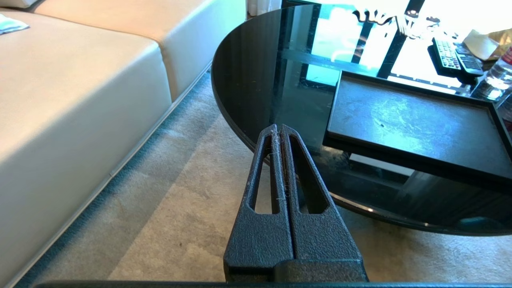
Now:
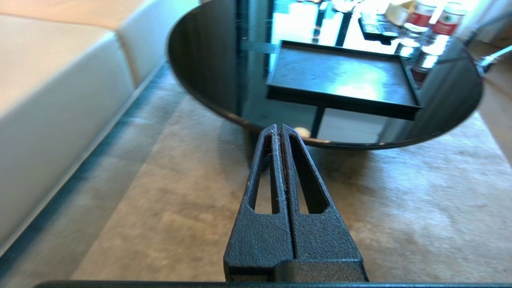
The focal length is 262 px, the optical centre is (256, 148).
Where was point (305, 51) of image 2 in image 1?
[369, 86]
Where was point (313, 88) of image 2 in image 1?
[381, 139]
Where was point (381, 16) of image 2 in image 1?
[460, 46]
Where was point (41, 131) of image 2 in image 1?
[72, 152]
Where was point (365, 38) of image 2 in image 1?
[439, 73]
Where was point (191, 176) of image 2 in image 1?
[221, 204]
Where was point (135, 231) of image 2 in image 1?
[157, 261]
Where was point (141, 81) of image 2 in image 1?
[180, 93]
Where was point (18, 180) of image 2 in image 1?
[44, 203]
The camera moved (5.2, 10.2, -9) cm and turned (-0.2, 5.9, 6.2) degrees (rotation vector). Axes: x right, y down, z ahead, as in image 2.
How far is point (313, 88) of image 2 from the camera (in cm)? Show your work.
Match in image 1: (381, 139)
Lens distortion: small
Without the rotation = (381, 139) rotated by (0.2, -5.9, -6.2) degrees = (348, 127)
Parallax in y = 127 − 88 = 39 px
Pixels from centre = 127 − 148 = -21 px
Depth = (focal length × move down − pixels from centre × move ahead) ÷ parallax = (262 × 10.2 − (-21) × (-9)) ÷ 39 = (2672.4 − 189) ÷ 39 = 2483.4 ÷ 39 = 63.7 cm
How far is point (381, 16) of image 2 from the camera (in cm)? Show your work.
Match in image 1: (460, 46)
Lens distortion: small
Without the rotation = (460, 46) rotated by (0.2, -5.9, -6.2) degrees = (409, 33)
Parallax in x = 409 − 381 = 28 px
Pixels from centre = 409 − 256 = 153 px
Depth = (focal length × move right − pixels from centre × move ahead) ÷ parallax = (262 × 5.2 − 153 × (-9)) ÷ 28 = (1362.4 − (-1377)) ÷ 28 = 2739.4 ÷ 28 = 97.8 cm
